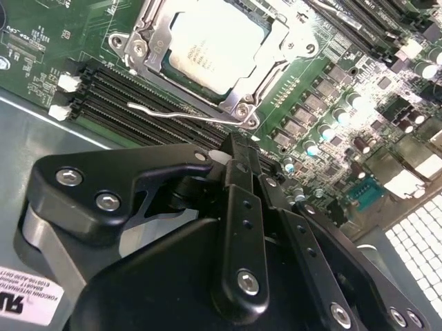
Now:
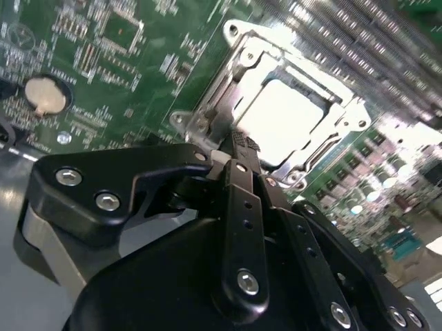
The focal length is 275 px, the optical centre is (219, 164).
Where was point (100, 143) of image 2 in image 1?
[41, 70]
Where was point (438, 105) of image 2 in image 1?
[388, 28]
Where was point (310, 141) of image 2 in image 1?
[255, 67]
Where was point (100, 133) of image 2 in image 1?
[39, 58]
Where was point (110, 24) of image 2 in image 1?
out of view
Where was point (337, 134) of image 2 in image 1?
[285, 61]
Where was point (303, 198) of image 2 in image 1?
[258, 138]
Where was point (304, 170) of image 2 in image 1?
[254, 103]
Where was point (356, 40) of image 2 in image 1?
out of view
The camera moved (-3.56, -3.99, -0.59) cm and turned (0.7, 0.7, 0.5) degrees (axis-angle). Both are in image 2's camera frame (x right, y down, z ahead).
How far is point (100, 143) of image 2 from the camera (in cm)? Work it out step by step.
Match in image 1: (41, 70)
Lens distortion: small
With the camera's turn undone = (41, 70) rotated by (-0.7, -0.7, -0.5) degrees = (36, 75)
Parallax in y = 75 - 143 = -68 px
Pixels from centre = 75 - 164 = -89 px
Depth = (focal length × move down - pixels from centre × move ahead) / parallax = (275 × (-3.99) - (-89) × (-0.59)) / (-68) = (-1097.25 - 52.51) / (-68) = -1149.76 / (-68) = 16.9 cm
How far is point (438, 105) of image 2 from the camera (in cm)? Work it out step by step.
Match in image 1: (388, 28)
Lens distortion: small
With the camera's turn undone = (388, 28) rotated by (-0.7, -0.7, -0.5) degrees = (381, 32)
Parallax in y = 32 - 105 = -73 px
Pixels from centre = 32 - 164 = -132 px
Depth = (focal length × move down - pixels from centre × move ahead) / parallax = (275 × (-3.99) - (-132) × (-0.59)) / (-73) = (-1097.25 - 77.88) / (-73) = -1175.13 / (-73) = 16.1 cm
